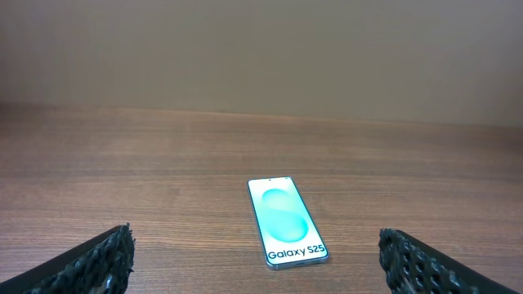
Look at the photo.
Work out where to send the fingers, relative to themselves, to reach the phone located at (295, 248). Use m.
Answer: right 0.037, down 0.153, forward 0.140
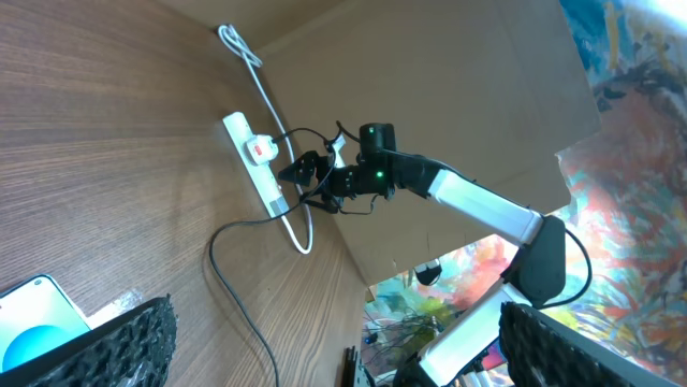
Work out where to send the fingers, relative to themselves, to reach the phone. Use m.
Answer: left 0.195, down 0.098, forward 0.094
